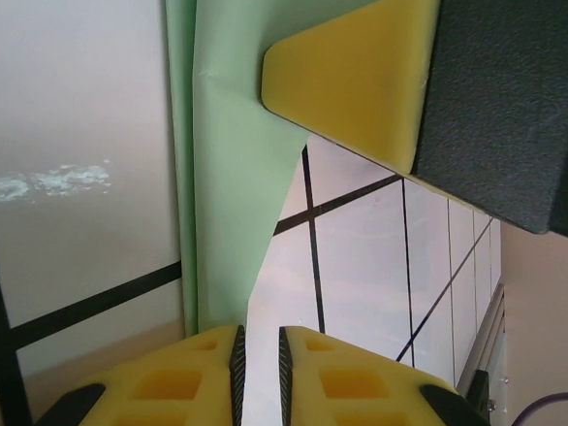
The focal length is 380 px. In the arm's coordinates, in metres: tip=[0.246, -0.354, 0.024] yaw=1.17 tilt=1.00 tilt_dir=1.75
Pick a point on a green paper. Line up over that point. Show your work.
Green paper: at (249, 7)
Where the gripper would land: (218, 331)
Offset right in the picture ≈ -0.001 m
Offset up in the picture ≈ 0.083 m
Picture right, in the arm's axes = (cos(yaw), sin(yaw)) = (cos(1.17), sin(1.17)) = (0.390, 0.921)
Picture up, in the arm's axes = (-sin(yaw), cos(yaw)) = (-0.921, 0.390)
Move = offset right × picture right + offset up × picture up = -0.001 × (0.390, 0.921) + 0.083 × (-0.921, 0.390) = (-0.077, 0.031) m
Target = tip + move = (0.246, -0.354) + (-0.077, 0.031) = (0.169, -0.323) m
Length of the move = √((-0.077)² + 0.031²) = 0.083 m
Lined up to begin with (within 0.02 m)? 0.083 ≥ 0.02, so no
